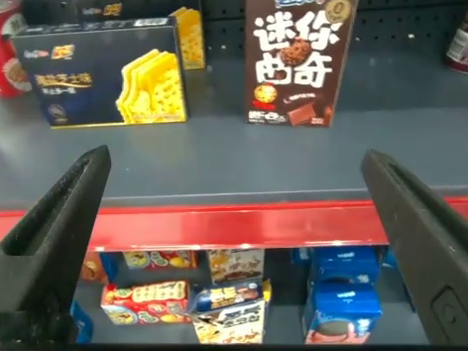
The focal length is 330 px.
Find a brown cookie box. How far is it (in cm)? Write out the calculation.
Position in the image: (301, 55)
Opposite edges: (246, 59), (343, 60)
Size in pixels = sqrt((343 - 246)^2 + (60 - 59)^2) = 97 px
Real size ≈ 8.7 cm
Depth = focal length * real size / size in pixels = 330 * 8.7 / 97 = 29.6 cm
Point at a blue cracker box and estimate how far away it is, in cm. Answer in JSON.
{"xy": [104, 70], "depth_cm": 32.4}
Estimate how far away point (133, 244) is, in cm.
28.0
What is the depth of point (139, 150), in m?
0.32
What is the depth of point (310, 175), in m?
0.28
